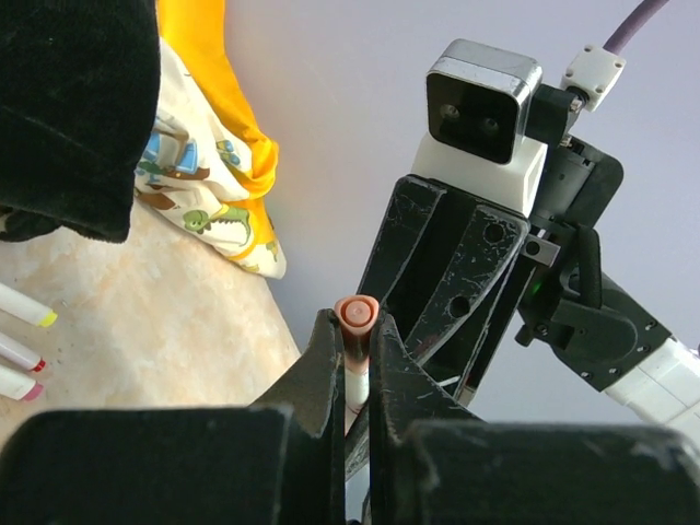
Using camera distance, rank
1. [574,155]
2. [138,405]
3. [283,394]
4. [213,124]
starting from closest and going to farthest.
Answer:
[283,394] < [574,155] < [138,405] < [213,124]

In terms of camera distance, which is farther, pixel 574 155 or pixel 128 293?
pixel 128 293

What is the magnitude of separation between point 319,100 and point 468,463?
64.7 centimetres

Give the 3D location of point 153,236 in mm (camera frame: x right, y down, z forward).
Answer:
(-176, -23, 425)

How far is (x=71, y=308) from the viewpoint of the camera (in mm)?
310

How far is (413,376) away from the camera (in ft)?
0.301

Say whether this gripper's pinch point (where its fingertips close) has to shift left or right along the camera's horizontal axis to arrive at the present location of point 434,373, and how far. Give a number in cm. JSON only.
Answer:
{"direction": "right", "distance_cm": 3.5}

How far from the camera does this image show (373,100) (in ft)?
2.047

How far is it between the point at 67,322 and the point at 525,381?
57.8cm

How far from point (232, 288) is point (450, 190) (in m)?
0.367

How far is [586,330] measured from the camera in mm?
269

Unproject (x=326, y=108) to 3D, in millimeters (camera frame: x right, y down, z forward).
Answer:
(-31, -206, 635)

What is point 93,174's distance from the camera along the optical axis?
0.810 ft

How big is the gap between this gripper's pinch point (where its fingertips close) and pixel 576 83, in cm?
13.2

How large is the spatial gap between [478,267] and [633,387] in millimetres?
183

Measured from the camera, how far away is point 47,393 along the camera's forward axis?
0.894 ft

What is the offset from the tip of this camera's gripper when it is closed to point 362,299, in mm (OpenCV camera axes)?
(0, -9, -15)

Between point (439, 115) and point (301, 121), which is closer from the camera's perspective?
point (439, 115)

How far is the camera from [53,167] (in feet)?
0.730

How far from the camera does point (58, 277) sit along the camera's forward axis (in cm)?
31.0

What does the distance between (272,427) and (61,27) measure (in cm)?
20.8

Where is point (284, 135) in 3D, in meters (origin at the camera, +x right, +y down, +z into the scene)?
(-0.089, -0.175, 0.650)

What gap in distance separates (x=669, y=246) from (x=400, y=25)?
443mm

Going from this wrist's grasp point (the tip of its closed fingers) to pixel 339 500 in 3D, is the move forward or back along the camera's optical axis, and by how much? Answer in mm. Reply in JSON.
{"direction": "back", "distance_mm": 92}

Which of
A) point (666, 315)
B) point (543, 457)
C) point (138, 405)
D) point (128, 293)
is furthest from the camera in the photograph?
point (666, 315)

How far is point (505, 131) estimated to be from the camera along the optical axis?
190mm

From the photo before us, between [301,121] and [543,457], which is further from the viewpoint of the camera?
[301,121]
